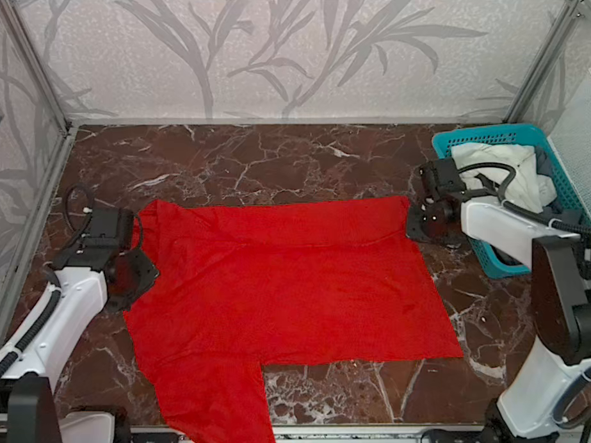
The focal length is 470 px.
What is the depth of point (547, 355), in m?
0.539
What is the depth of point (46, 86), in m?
1.152
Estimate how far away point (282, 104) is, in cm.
124.8
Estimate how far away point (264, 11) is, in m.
1.046
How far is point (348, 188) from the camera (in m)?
1.108
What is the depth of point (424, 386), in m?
0.827
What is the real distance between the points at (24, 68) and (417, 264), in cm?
98.9
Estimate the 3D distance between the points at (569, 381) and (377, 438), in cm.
35.0
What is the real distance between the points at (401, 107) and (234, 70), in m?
0.457
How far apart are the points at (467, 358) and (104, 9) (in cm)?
101.7
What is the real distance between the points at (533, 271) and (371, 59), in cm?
72.2
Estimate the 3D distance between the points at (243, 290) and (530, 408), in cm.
52.6
